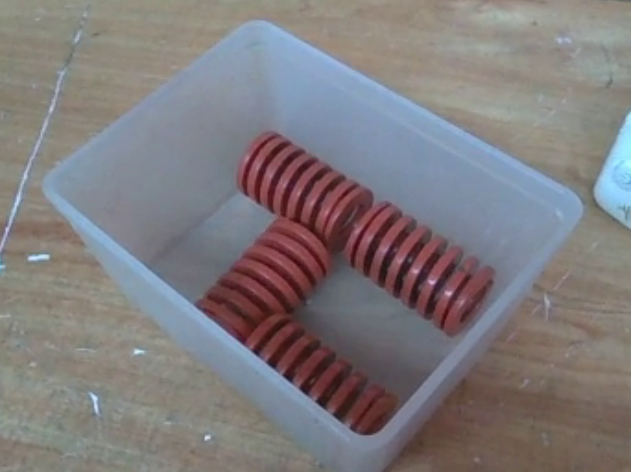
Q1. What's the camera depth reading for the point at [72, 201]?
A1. 24.8 cm

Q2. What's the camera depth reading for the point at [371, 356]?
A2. 27.2 cm

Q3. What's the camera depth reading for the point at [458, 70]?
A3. 36.5 cm

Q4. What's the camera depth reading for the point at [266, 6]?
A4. 39.9 cm

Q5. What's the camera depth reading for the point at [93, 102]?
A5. 36.2 cm

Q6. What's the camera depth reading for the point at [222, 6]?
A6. 40.2 cm

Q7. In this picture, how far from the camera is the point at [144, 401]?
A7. 26.7 cm

